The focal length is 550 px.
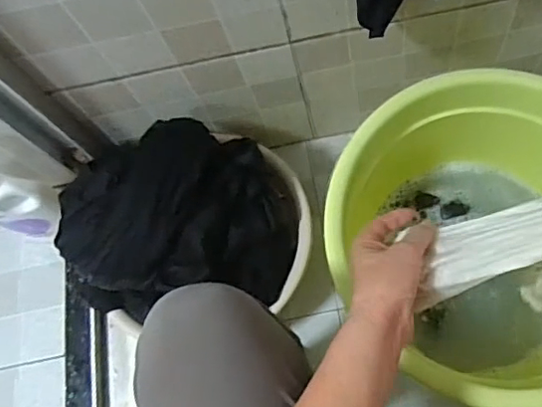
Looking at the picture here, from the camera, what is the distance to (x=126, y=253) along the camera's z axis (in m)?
0.71

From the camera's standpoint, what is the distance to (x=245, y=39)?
693mm

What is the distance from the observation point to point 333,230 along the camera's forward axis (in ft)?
1.92

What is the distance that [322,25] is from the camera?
686 millimetres

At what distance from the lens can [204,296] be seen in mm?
444

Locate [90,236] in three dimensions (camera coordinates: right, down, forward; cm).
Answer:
(-21.4, 3.7, 71.2)

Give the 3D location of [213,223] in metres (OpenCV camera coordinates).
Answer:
(-0.069, 0.024, 0.726)

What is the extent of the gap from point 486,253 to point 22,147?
2.277ft

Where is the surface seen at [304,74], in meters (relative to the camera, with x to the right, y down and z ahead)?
(0.052, -0.185, 0.780)

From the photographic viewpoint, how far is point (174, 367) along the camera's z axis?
1.411ft

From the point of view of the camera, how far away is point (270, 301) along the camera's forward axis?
77.7 cm

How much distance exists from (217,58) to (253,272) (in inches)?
11.33

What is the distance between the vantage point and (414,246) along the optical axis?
1.516 ft

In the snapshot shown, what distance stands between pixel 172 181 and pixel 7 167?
14.02 inches

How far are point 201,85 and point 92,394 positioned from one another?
1.520 feet

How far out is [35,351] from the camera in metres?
0.93

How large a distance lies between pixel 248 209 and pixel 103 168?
193 mm

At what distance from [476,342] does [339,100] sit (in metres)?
0.41
